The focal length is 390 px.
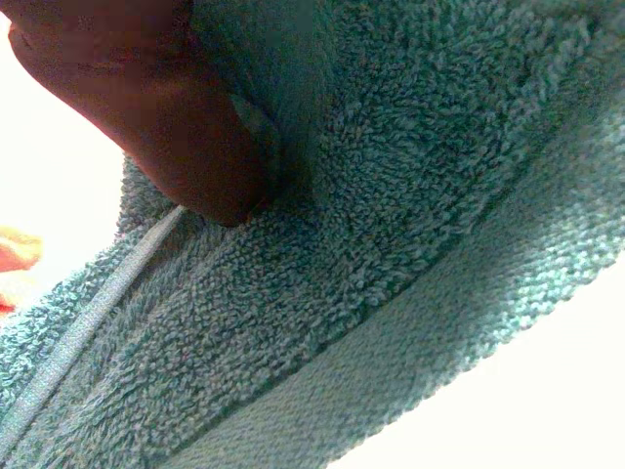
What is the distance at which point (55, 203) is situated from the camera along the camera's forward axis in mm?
749

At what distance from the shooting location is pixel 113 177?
827mm

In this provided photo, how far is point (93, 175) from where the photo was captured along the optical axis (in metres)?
0.79
